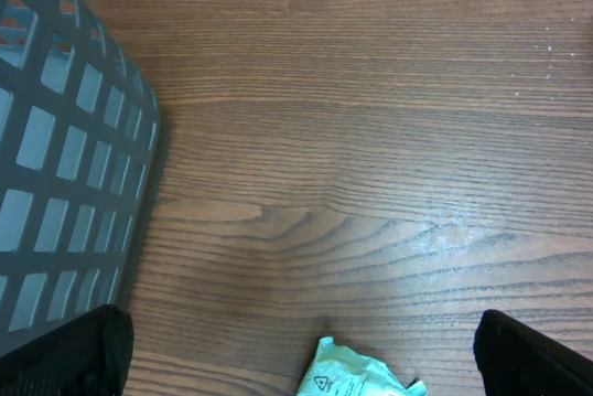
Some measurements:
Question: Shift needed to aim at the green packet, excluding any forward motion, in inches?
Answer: Right by 1.2 inches, then down by 5.0 inches

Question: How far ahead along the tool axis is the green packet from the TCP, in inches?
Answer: 3.3 inches

